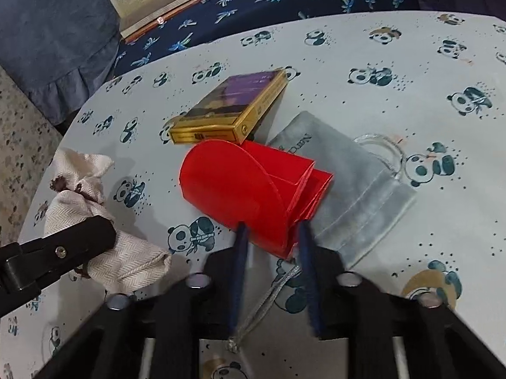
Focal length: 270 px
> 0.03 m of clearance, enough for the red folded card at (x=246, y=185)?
No.
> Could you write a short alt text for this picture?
A robot gripper hovers near a red object, a small yellow-edged box and a grey pouch on a panda-print cloth.
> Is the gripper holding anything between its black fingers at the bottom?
No, the gap between the black fingers looks empty.
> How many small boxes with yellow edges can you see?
Just one
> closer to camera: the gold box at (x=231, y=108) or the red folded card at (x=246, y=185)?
That's the red folded card.
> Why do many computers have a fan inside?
The fan moves air over hot parts such as the processor to keep them from overheating.
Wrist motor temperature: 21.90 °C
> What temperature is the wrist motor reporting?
21.90 °C
